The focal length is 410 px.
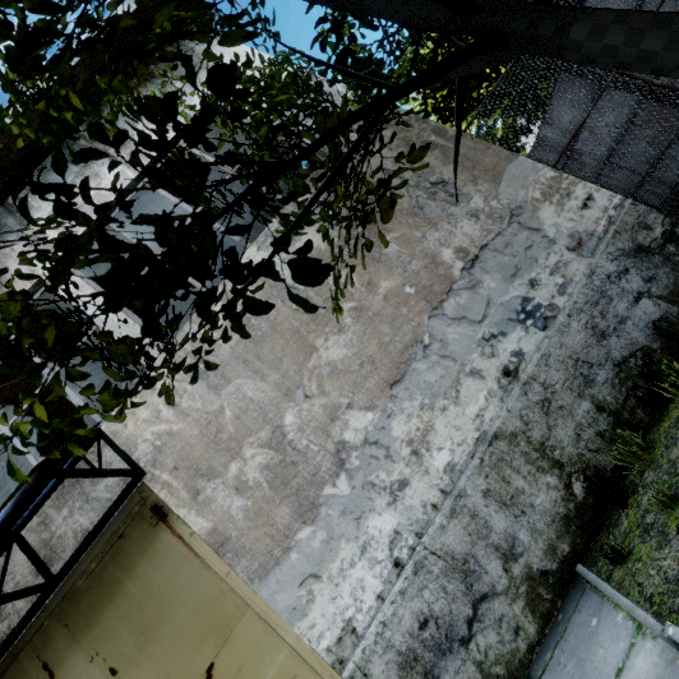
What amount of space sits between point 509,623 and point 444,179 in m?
5.30

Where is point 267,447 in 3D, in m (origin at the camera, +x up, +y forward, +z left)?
(-1.28, 5.01, 0.85)

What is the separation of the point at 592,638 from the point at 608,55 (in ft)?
13.4

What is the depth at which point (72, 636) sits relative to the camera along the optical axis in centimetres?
476

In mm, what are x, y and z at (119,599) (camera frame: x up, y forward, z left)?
(-2866, 4779, 2435)

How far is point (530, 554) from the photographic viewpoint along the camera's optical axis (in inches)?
165

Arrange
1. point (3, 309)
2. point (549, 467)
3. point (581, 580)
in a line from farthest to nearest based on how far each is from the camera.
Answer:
point (549, 467) > point (581, 580) > point (3, 309)

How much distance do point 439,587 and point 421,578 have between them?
19 cm

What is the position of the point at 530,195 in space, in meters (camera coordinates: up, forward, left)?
(1.96, 5.37, -2.60)

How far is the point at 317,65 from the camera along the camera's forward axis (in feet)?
15.2

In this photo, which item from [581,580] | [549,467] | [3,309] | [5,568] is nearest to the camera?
[3,309]

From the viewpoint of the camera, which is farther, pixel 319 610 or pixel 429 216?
pixel 429 216

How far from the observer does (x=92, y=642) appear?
4.70m

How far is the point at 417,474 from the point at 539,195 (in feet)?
13.0

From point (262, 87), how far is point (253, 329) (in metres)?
2.91

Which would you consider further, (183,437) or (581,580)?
(183,437)

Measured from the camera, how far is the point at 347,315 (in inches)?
210

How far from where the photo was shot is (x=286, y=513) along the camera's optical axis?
474cm

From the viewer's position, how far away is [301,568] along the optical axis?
455cm

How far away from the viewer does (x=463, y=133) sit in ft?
19.3

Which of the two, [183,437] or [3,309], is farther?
[183,437]

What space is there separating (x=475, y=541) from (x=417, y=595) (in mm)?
792

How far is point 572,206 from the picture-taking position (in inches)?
205
